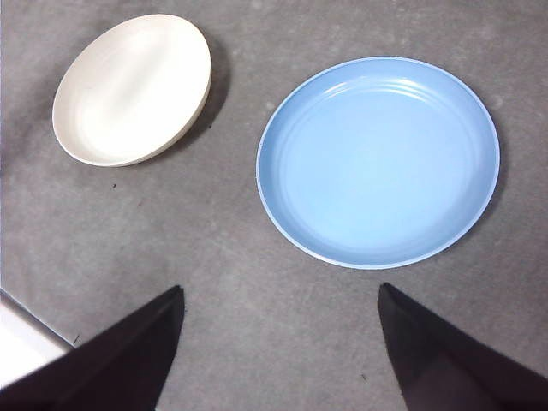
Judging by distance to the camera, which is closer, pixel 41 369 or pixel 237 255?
pixel 41 369

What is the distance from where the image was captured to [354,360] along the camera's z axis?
29.9 cm

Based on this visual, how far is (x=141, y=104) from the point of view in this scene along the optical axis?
449 mm

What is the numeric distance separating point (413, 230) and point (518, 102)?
149 mm

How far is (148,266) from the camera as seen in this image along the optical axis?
1.233 ft

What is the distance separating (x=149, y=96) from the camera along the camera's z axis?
1.475 ft

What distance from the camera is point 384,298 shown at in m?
0.12

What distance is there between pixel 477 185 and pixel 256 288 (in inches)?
7.87

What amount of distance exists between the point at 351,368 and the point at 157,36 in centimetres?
42.3

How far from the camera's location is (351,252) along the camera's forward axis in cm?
32.0

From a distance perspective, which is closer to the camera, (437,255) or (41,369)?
(41,369)

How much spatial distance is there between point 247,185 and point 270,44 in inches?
6.74

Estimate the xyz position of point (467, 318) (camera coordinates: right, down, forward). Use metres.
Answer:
(0.139, 0.085, 0.288)

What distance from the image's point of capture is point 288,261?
0.34 m

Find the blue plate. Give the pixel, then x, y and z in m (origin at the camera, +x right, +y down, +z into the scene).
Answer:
[378,161], at (0.088, -0.039, 0.345)

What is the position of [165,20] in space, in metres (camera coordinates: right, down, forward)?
(-0.136, -0.217, 0.458)

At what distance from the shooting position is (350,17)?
418 millimetres

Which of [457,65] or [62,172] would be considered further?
[62,172]
